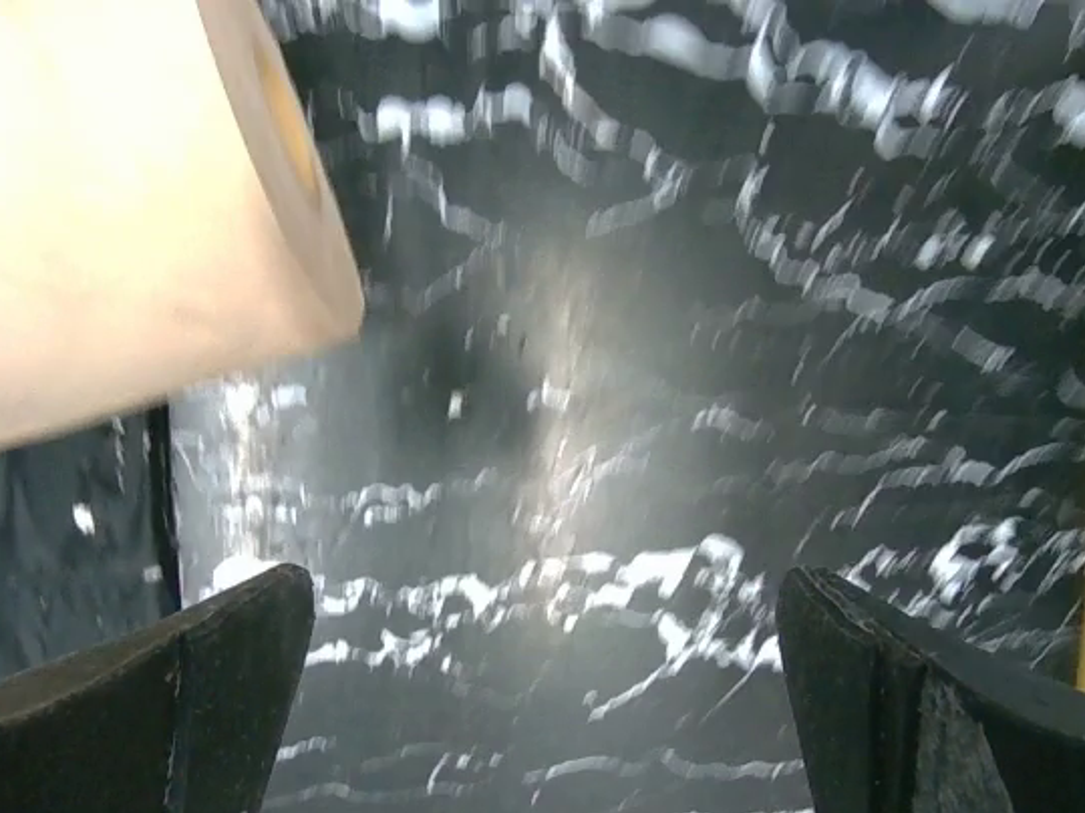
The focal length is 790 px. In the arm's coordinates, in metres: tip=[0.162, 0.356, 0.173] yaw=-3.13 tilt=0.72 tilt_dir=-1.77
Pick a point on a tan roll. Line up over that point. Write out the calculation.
Tan roll: at (145, 242)
Where the gripper would land: (482, 463)
Error right in the image ≈ -0.079 m
Error up in the image ≈ 0.066 m
Image right, in the arm's axes = (cos(yaw), sin(yaw)) = (cos(-3.13), sin(-3.13)) = (-1.000, -0.012)
Image up, in the arm's axes = (-sin(yaw), cos(yaw)) = (0.012, -1.000)
Move = error right · image right + error up · image up = -0.079 · (-1.000, -0.012) + 0.066 · (0.012, -1.000) = (0.080, -0.065) m
New position = tip + move = (0.162, 0.356) + (0.080, -0.065) = (0.242, 0.291) m
Distance to move = √(0.080² + (-0.065)²) = 0.103 m
Already lined up (within 0.02 m)? 0.103 ≥ 0.02, so no
